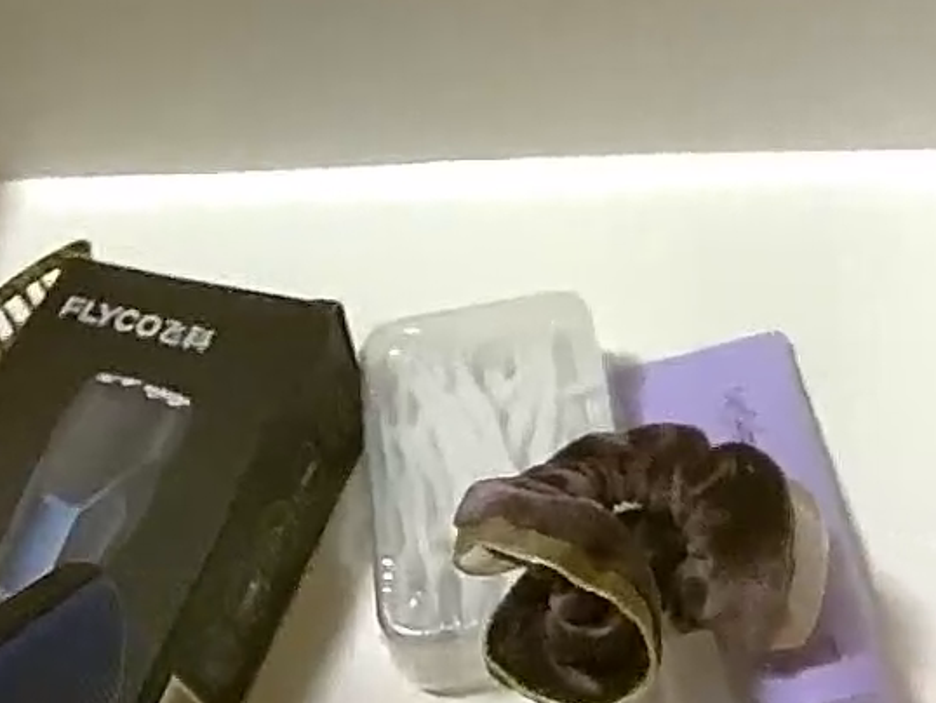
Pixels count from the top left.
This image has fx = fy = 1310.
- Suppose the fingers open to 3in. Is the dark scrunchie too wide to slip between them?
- No.
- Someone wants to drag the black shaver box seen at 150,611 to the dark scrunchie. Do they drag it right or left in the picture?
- Right.
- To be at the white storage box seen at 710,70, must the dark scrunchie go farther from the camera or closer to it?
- Farther.
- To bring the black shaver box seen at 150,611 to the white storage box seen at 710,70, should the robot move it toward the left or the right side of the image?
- Right.
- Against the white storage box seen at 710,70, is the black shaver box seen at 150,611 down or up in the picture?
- Down.
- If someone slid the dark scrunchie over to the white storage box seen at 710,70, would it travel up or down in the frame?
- Up.
